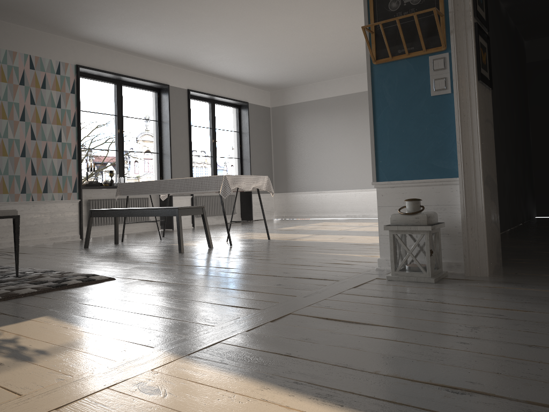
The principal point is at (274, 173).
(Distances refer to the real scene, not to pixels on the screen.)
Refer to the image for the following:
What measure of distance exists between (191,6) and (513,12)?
14.8ft

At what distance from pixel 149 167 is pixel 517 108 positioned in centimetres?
4331

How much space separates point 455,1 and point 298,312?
212 cm

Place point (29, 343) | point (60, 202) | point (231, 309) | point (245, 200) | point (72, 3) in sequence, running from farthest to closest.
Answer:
point (245, 200), point (60, 202), point (72, 3), point (231, 309), point (29, 343)

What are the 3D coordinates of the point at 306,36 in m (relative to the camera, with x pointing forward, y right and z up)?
(7.42, 0.51, 2.14)

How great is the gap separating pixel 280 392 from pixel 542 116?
26.8 feet

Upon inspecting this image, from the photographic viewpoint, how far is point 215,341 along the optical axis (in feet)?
5.71

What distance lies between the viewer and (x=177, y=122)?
28.7ft

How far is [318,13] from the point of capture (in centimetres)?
648

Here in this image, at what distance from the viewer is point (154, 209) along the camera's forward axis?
5009 mm

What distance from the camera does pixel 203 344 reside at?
1.72 metres

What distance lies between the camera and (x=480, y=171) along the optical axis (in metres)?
2.85

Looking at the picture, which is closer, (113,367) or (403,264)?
(113,367)

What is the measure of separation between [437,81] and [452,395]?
86.8 inches

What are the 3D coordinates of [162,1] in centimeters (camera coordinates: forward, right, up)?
(590, -139, 214)

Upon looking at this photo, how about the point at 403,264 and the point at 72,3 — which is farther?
the point at 72,3

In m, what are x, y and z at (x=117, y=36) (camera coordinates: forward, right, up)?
(7.08, -2.35, 2.04)

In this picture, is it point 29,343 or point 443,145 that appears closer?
point 29,343

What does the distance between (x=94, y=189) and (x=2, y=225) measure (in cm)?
163

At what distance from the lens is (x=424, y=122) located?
3.07 meters

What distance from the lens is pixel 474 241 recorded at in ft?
9.35

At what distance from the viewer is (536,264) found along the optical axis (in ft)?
10.5

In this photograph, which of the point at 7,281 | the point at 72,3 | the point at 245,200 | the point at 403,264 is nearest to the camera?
the point at 403,264
